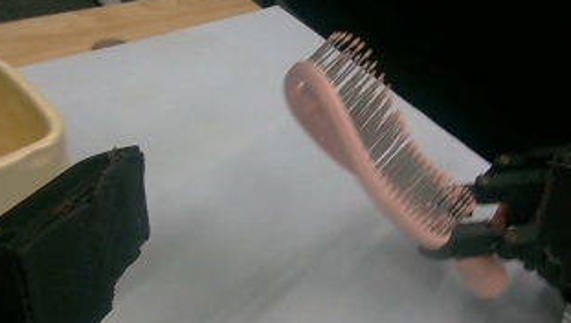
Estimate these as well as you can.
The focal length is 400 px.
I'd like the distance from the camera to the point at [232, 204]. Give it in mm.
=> ~337 millimetres
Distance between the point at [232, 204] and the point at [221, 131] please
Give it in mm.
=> ~84 millimetres
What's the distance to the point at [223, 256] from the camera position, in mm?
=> ~305 millimetres
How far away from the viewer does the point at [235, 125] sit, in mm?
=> ~397 millimetres
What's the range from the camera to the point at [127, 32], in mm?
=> ~476 millimetres
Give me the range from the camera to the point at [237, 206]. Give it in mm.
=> ~337 millimetres
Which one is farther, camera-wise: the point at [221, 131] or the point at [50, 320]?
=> the point at [221, 131]
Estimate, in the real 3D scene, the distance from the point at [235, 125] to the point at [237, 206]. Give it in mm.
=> ~95 millimetres
